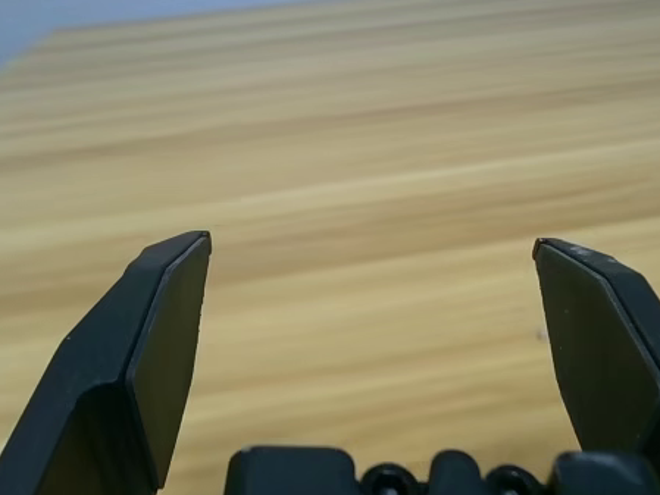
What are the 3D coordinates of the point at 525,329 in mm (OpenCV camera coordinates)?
(73, 31, 217)

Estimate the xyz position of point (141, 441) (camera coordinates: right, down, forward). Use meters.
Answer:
(-0.026, 0.027, 0.082)

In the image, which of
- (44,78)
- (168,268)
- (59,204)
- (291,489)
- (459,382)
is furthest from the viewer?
(44,78)

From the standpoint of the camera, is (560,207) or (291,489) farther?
(560,207)

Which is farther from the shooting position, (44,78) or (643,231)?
(44,78)

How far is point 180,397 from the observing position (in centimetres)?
9.9

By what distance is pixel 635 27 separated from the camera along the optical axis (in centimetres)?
61.9

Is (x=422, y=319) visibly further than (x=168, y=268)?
Yes

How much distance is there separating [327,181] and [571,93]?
0.23m

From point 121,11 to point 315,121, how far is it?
563 millimetres

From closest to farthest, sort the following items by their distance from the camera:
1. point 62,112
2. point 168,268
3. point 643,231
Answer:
1. point 168,268
2. point 643,231
3. point 62,112

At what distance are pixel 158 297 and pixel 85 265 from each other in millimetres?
216

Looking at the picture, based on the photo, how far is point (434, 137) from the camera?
0.40 meters

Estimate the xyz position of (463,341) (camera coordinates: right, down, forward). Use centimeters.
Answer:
(4.9, 3.5, 21.4)

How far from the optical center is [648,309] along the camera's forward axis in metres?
0.09

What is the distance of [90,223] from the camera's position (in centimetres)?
32.9

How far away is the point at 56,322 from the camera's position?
24.6 cm

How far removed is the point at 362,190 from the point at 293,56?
367 millimetres

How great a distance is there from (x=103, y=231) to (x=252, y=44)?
0.47 metres

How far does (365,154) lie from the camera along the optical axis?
38.4cm

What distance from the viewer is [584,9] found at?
28.07 inches

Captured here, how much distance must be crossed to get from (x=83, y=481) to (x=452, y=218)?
0.810ft

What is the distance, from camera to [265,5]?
0.89m
